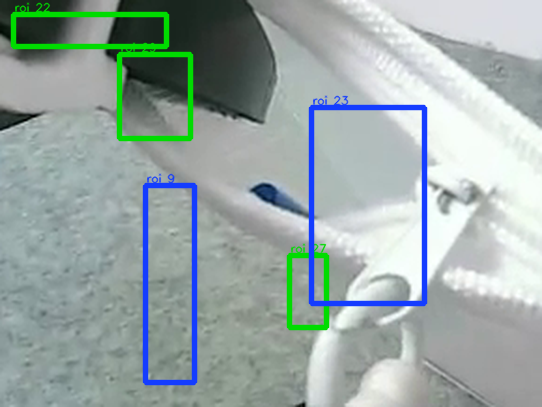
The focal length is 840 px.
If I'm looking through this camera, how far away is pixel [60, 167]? 49.9 cm
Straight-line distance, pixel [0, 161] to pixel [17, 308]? 14.3 cm
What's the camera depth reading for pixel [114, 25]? 13.4 cm
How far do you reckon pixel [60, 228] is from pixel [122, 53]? 32.7 cm
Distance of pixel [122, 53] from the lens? 13.5 cm
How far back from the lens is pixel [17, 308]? 40.3 cm
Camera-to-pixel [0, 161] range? 52.1 cm
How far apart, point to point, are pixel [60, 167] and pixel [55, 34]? 38.0 cm
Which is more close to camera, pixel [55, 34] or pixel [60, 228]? Pixel [55, 34]
